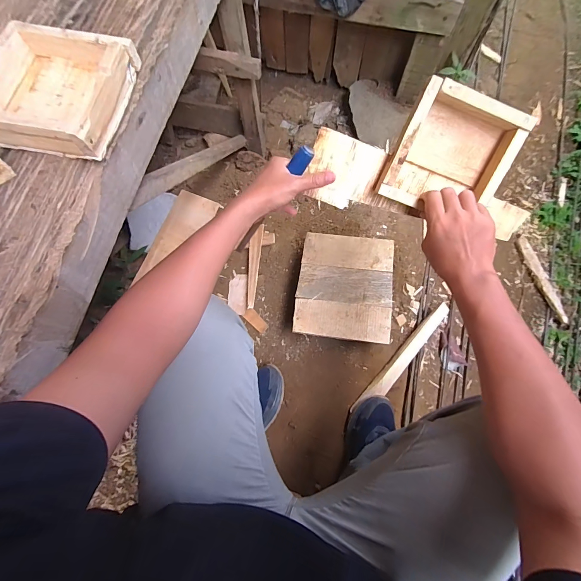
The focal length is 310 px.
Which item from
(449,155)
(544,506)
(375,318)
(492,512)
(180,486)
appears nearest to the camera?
(544,506)

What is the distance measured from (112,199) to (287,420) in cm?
60.8

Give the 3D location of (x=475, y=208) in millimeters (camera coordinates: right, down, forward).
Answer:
(236, -105, 397)

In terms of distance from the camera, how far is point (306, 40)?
108.8 cm

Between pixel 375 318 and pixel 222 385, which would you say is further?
pixel 375 318

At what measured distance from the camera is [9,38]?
0.363m

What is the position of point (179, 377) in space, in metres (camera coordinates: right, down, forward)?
(-0.142, 0.111, 0.396)

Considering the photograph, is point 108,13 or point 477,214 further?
point 108,13

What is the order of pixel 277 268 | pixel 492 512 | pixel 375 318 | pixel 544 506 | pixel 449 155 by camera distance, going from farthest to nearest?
1. pixel 277 268
2. pixel 375 318
3. pixel 449 155
4. pixel 492 512
5. pixel 544 506

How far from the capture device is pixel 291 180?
1.438 ft

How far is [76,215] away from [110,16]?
31.2 cm

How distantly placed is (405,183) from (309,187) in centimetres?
15.0

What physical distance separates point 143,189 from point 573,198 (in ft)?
4.426

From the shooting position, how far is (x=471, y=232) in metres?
0.390

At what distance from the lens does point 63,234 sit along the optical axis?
33.7 centimetres

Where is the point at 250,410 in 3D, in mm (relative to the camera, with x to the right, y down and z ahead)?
(-59, 179, 463)

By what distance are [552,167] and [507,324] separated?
1.184 meters

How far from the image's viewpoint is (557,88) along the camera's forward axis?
1236mm

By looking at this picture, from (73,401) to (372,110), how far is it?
118.9 centimetres

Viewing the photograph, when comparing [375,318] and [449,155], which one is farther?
[375,318]

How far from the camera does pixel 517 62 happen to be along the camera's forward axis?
125.8cm

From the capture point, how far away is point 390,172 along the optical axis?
1.415 feet

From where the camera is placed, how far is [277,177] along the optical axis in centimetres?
43.8
